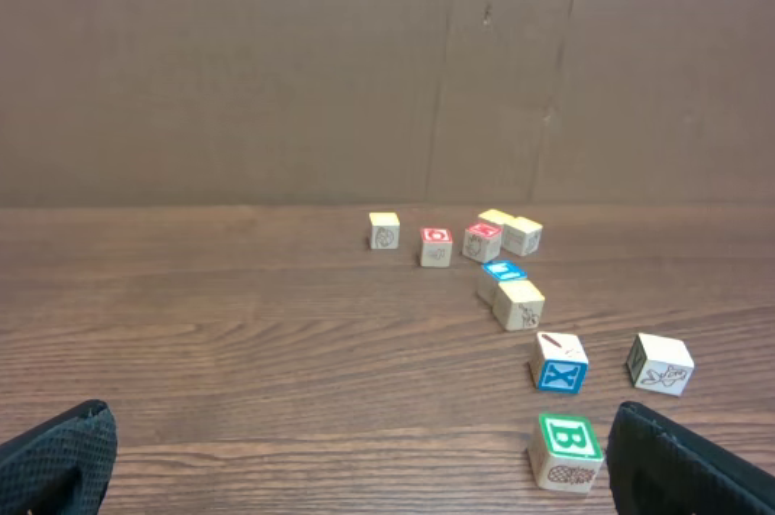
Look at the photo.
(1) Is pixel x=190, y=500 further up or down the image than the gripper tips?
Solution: Pixel x=190, y=500 is further down in the image.
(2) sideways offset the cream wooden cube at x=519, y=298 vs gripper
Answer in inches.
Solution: About 5.3in to the right, I think.
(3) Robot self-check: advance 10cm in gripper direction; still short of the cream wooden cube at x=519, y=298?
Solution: Yes.
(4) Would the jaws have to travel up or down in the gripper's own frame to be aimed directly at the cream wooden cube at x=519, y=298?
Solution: Move the gripper down.
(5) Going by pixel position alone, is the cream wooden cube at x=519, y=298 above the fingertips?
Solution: Yes.
